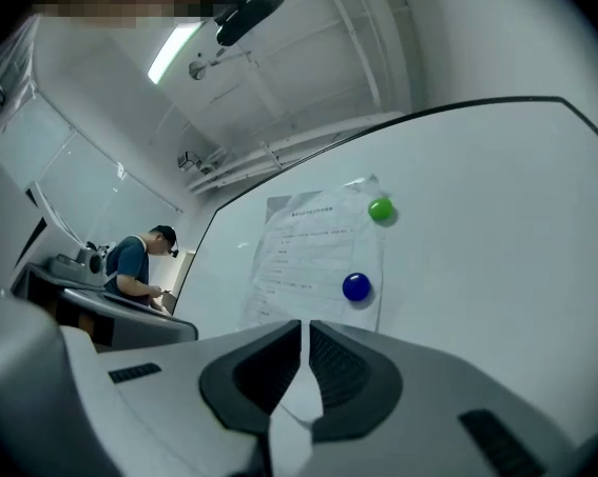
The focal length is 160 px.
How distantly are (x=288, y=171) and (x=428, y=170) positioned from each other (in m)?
0.330

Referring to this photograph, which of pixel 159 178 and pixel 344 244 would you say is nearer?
pixel 344 244

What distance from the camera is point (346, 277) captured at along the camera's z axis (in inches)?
6.20

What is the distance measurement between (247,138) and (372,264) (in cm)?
306.5

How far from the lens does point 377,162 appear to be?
8.66 inches

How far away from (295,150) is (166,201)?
2626 mm

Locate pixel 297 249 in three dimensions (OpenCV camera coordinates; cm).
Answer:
(-0.2, 1.6, 23.4)

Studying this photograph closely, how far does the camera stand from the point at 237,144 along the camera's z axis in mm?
2629

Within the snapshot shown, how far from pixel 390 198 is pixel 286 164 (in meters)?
1.827

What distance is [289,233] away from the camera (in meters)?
0.262

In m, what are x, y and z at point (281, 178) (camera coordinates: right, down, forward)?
(-0.048, -0.162, 0.414)

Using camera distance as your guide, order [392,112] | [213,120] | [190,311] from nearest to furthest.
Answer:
[190,311] → [392,112] → [213,120]

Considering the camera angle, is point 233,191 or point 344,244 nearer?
point 344,244

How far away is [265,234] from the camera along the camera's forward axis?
11.60 inches

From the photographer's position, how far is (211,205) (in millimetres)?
2861

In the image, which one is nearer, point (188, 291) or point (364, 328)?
point (364, 328)

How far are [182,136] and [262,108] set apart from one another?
1.991 meters

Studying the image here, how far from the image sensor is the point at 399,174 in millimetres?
185

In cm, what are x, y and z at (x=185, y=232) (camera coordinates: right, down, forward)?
(-226.0, -14.4, 278.3)

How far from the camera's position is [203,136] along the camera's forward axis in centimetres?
291.8

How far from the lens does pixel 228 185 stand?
9.358 ft

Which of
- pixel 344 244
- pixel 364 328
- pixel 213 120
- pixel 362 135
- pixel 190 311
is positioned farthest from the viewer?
pixel 213 120

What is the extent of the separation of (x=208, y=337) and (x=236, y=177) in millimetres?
2313
